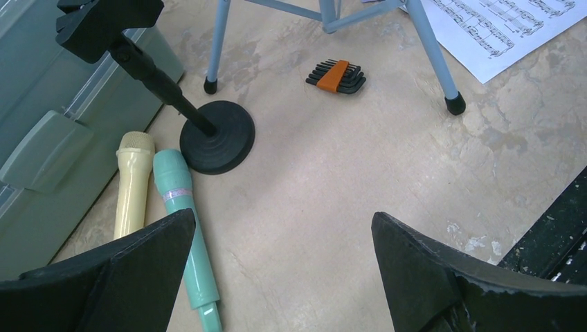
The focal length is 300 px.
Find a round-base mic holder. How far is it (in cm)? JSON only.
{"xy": [214, 152], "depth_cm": 39.9}
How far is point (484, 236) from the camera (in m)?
0.31
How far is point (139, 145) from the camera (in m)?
0.40
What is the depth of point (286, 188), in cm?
37.8
